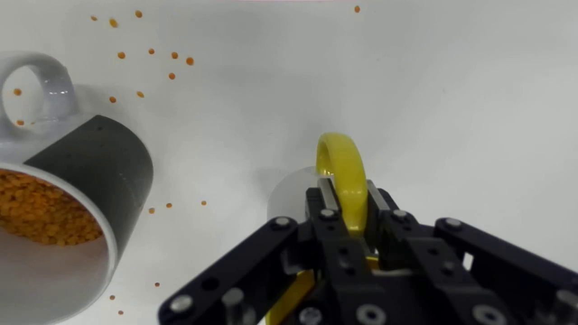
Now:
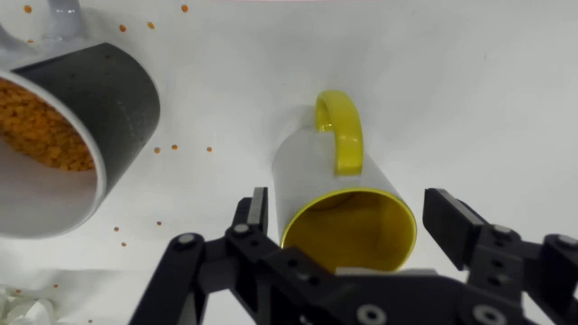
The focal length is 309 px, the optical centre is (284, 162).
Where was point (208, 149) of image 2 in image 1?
[203, 203]
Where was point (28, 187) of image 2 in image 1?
[28, 269]
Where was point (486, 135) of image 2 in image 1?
[455, 157]
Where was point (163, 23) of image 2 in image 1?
[152, 92]
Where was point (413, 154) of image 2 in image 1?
[395, 182]
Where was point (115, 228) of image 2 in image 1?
[111, 296]
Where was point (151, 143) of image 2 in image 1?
[147, 205]
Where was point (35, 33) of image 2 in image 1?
[27, 114]
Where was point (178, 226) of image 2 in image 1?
[178, 283]
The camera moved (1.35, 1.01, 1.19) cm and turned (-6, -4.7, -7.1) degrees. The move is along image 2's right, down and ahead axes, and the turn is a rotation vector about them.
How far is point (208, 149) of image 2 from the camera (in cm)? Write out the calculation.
Same point in image 1: (203, 203)
Lens distortion: small
Corrected for the turn = (203, 203) rotated by (6, 4.7, 7.1) degrees = (228, 162)
Parallax in x = 228 - 208 = 20 px
Pixels from centre = 228 - 284 = -56 px
Depth = (focal length × move right - pixels from centre × move ahead) / parallax = (309 × 1.35 - (-56) × 1.19) / 20 = (417.15 - (-66.64)) / 20 = 483.79 / 20 = 24.2 cm
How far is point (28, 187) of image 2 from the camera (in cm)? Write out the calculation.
Same point in image 1: (28, 269)
Lens distortion: small
Corrected for the turn = (28, 269) rotated by (6, 4.7, 7.1) degrees = (65, 201)
Parallax in x = 65 - 28 = 37 px
Pixels from centre = 65 - 284 = -219 px
Depth = (focal length × move right - pixels from centre × move ahead) / parallax = (309 × 1.35 - (-219) × 1.19) / 37 = (417.15 - (-260.61)) / 37 = 677.76 / 37 = 18.3 cm
